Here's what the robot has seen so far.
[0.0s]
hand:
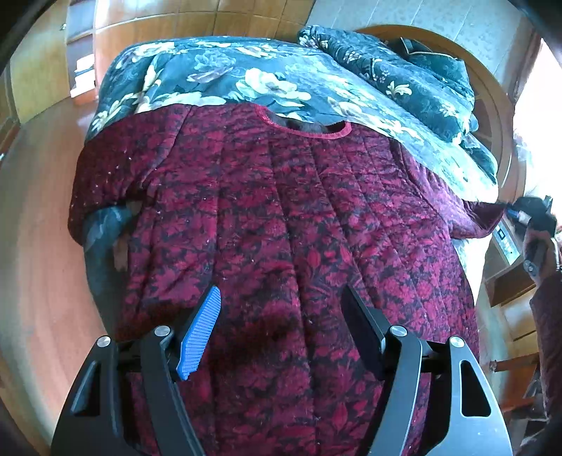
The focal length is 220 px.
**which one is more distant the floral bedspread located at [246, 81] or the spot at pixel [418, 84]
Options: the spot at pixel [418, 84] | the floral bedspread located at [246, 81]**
the spot at pixel [418, 84]

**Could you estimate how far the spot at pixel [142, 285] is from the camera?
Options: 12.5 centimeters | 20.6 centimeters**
12.5 centimeters

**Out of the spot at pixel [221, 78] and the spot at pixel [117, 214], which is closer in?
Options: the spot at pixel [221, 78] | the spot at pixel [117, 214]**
the spot at pixel [117, 214]

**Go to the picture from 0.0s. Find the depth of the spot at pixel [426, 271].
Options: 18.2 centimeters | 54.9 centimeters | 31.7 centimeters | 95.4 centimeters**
18.2 centimeters

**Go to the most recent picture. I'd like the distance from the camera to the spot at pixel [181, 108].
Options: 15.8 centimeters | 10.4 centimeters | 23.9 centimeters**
23.9 centimeters

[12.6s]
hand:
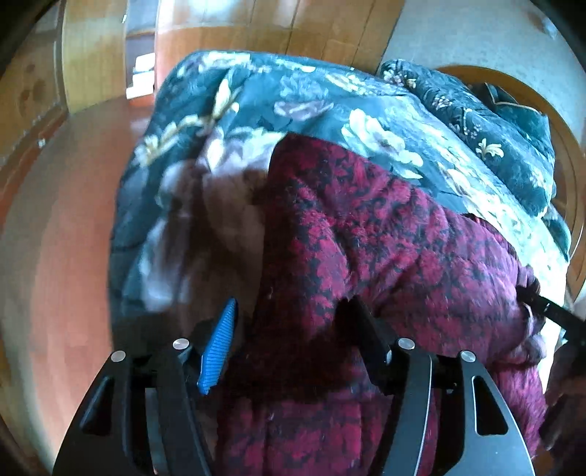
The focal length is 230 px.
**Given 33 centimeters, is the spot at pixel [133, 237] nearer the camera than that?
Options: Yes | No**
Yes

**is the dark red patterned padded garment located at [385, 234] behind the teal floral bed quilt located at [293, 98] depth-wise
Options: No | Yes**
No

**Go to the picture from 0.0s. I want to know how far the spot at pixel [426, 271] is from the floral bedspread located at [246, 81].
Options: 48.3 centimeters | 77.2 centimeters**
48.3 centimeters

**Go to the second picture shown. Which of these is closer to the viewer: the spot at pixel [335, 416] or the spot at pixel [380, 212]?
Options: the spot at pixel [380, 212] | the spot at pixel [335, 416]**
the spot at pixel [335, 416]

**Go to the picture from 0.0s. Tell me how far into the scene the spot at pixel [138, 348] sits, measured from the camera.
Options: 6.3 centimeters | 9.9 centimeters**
6.3 centimeters

